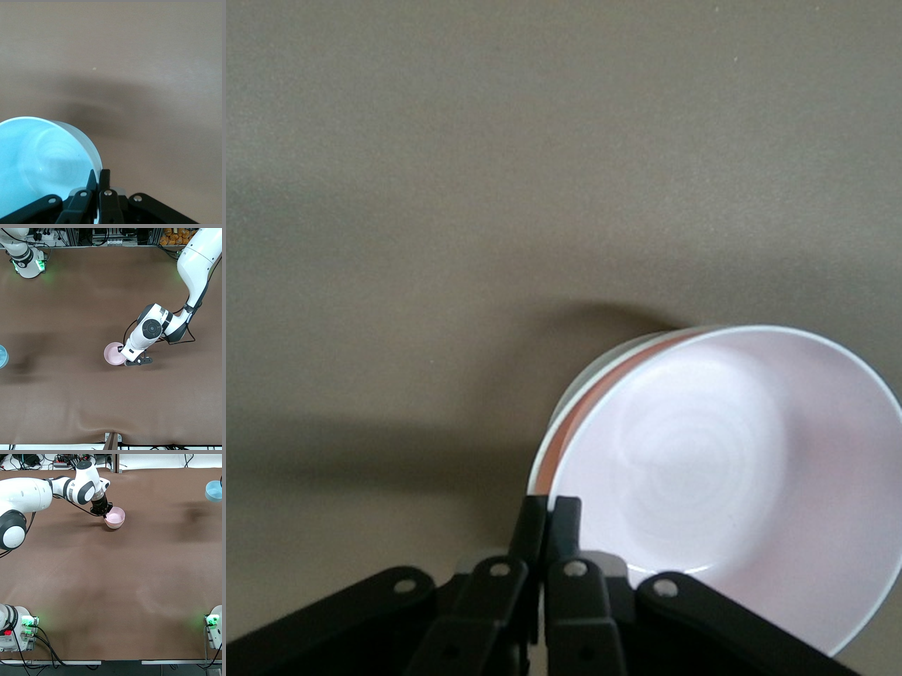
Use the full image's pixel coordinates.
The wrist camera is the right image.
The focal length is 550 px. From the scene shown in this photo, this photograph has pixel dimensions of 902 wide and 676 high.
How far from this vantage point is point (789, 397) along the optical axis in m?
0.191

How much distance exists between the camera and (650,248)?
20.0 cm

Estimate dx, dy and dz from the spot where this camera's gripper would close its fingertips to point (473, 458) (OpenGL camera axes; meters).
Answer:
(-0.030, 0.019, -0.041)

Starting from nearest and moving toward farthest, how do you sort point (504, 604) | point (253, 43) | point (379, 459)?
point (504, 604) → point (253, 43) → point (379, 459)

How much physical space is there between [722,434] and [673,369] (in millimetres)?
32

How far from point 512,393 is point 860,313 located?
143mm

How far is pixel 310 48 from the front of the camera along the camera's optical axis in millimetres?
173

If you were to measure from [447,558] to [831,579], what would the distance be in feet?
0.456

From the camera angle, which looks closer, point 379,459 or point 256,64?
point 256,64

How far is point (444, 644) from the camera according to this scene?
3.46 inches

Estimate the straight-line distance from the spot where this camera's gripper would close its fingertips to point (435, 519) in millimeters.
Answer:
63

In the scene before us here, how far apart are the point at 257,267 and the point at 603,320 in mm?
119

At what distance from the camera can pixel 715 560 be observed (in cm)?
20.6

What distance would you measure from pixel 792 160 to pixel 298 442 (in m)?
0.207

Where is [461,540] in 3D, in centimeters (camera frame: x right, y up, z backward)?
(-3.9, -7.8, -21.1)

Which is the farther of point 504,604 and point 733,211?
point 733,211

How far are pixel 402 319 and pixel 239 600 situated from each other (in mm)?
122

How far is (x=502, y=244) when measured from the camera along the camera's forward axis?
193 mm

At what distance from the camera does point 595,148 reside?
7.51 inches

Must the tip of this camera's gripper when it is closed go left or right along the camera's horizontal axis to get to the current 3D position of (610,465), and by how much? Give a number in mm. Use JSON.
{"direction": "right", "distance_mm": 21}

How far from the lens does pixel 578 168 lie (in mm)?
191

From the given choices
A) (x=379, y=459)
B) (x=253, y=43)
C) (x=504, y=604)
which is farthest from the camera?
(x=379, y=459)

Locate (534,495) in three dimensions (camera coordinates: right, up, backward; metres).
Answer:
(-0.009, -0.046, -0.161)

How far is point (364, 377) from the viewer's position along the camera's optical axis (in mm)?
195

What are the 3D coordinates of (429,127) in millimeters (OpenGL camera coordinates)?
(-44, 70, -182)

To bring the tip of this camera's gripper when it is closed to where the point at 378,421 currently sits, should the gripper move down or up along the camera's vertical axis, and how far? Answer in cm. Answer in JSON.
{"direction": "up", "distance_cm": 3.4}
